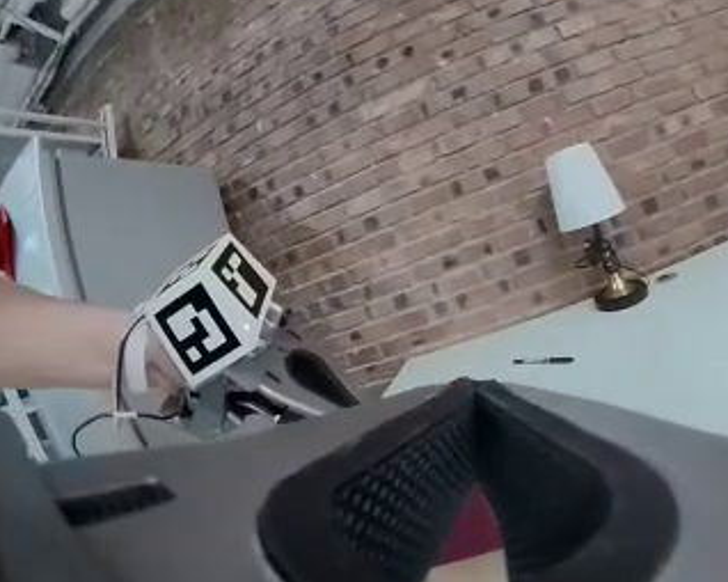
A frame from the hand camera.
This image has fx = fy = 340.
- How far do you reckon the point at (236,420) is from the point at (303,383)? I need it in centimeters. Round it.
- Close to 6 cm.
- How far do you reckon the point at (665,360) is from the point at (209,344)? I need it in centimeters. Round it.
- Close to 57 cm.
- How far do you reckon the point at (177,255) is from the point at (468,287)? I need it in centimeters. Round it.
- Close to 75 cm.
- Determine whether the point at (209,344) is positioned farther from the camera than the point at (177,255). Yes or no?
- no
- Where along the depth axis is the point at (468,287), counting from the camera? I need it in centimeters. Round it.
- I'd estimate 90 cm.
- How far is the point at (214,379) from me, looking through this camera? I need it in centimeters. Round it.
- Estimated at 27 cm.
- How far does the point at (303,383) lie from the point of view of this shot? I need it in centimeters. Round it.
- Estimated at 31 cm.
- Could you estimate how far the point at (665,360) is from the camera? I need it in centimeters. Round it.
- The point at (665,360) sits about 40 cm away.
